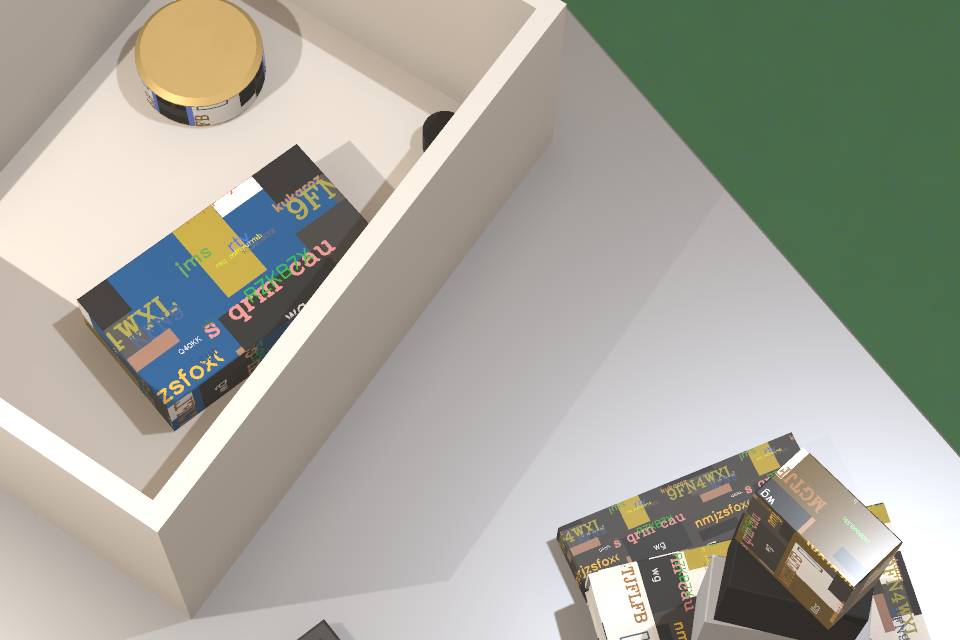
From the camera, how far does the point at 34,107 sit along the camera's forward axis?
4.564 feet

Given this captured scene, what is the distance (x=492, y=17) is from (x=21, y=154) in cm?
33.7

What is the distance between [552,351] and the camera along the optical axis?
1358 mm

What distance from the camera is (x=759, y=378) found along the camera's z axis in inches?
53.26

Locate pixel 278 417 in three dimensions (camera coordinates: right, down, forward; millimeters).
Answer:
(-115, 56, 1209)

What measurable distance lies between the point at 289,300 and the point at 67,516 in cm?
19.3

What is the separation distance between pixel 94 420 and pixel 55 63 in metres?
0.239

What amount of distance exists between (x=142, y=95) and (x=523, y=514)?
1.274ft

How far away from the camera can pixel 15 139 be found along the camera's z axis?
1392 millimetres

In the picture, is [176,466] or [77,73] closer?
[176,466]

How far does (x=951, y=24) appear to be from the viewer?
2.406m

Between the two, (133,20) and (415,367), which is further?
(133,20)

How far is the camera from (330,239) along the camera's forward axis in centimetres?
133.9

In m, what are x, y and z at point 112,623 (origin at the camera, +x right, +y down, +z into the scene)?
(-0.222, 0.184, 1.280)

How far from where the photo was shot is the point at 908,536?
131.2 cm

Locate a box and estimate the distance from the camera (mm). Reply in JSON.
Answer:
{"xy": [816, 538], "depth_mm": 1024}

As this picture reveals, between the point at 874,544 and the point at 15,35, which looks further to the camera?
the point at 15,35

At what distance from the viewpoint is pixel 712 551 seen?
124.7 cm
